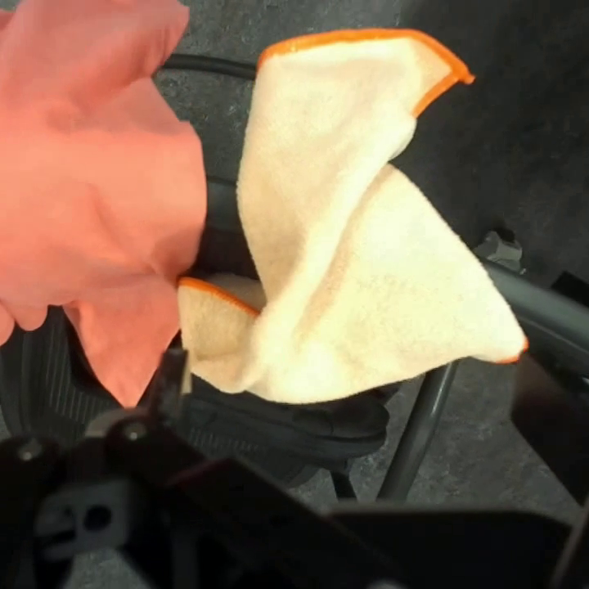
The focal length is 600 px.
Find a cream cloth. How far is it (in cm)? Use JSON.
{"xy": [352, 254], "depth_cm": 26.4}
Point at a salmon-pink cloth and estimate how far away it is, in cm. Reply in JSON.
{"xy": [8, 180], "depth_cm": 24.1}
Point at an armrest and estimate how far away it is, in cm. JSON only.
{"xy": [573, 320], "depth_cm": 30.5}
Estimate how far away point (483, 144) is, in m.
1.193
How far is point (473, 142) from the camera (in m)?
1.192
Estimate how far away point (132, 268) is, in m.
0.307
